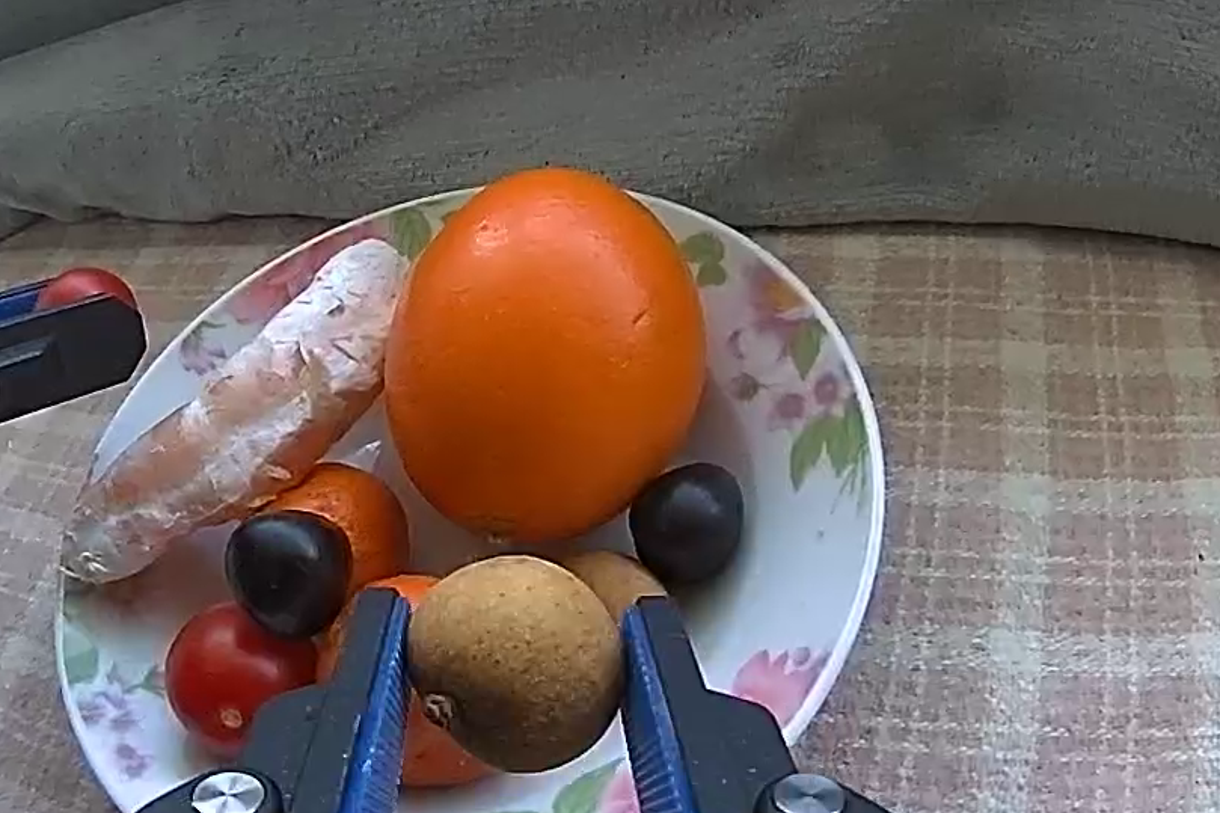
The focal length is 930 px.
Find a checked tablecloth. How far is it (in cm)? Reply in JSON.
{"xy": [1178, 519], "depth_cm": 16.5}
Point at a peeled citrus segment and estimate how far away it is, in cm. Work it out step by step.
Pixel: (258, 398)
Opposite edges: (200, 378), (291, 481)
Size in pixels = sqrt((291 - 200)^2 + (481 - 378)^2) = 137 px
Real size ≈ 2.8 cm
Depth = focal length * real size / size in pixels = 930 * 2.8 / 137 = 19.0 cm
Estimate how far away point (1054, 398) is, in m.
0.19
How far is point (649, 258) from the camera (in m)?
0.17
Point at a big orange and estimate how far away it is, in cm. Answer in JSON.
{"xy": [545, 353], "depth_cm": 16.3}
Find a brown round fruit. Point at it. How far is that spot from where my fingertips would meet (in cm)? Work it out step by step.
Where the fingertips would meet: at (512, 641), depth ≈ 12.9 cm
Brown round fruit: at (514, 662), depth ≈ 10.4 cm
Forward = object depth - fingertip depth = 10.4 - 12.9 = -2.5 cm
Right of the fingertips ≈ 0.0 cm
Down from the fingertips ≈ -0.4 cm
Straight-line distance = sqrt(forward^2 + right^2 + down^2) = sqrt((-2.5)^2 + 0.0^2 + (-0.4)^2) = 2.5 cm
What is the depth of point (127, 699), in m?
0.18
